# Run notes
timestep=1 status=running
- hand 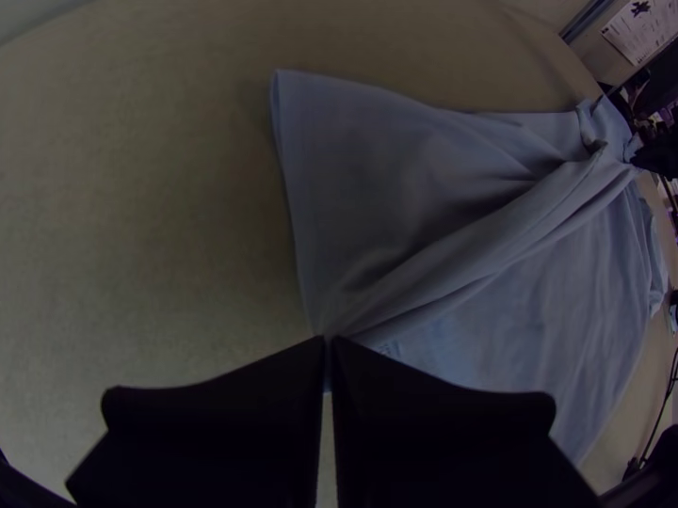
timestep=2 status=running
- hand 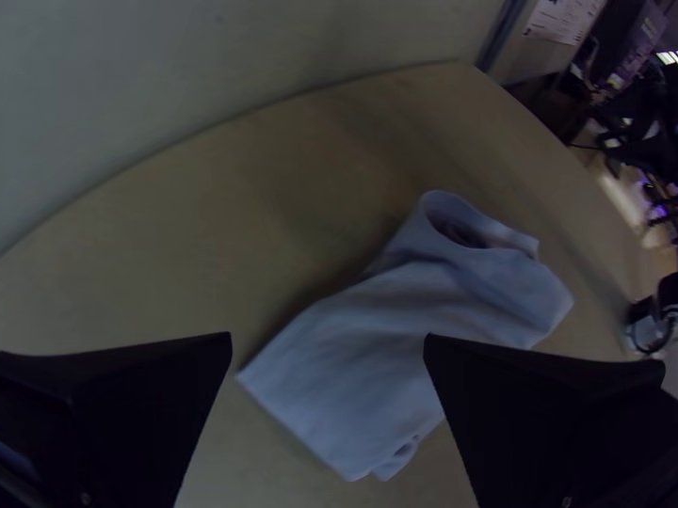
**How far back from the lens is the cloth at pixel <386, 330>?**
Its depth is about 274 millimetres.

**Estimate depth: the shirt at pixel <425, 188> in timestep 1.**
It's roughly 192 millimetres from the lens.

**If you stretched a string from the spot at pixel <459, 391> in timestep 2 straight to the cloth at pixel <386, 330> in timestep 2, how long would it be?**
About 196 millimetres apart.

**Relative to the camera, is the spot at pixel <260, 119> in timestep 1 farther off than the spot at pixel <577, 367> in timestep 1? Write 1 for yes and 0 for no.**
0

